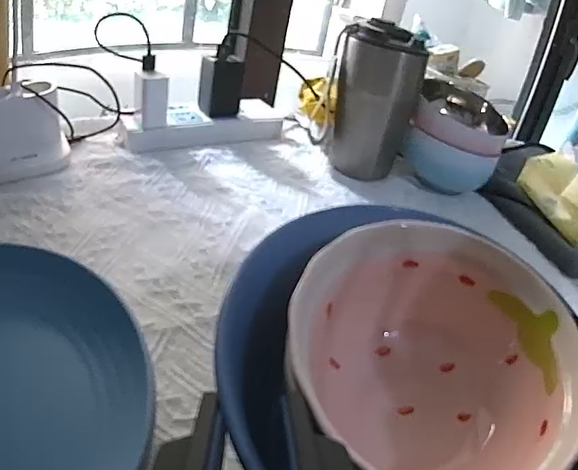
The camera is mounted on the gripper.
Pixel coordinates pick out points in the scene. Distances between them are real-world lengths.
(1) How long would a straight line from pixel 30,390 to pixel 511,44 be?
Solution: Somewhere around 254.3 centimetres.
(2) Does pixel 42,36 appear closer to the camera than pixel 57,232 in this picture?
Solution: No.
(3) Pixel 511,44 — depth?
Solution: Somewhere near 196.4 centimetres.
(4) What's the difference between how far pixel 452,143 is and how far pixel 30,390 is from the camera?
Solution: 23.7 centimetres farther.
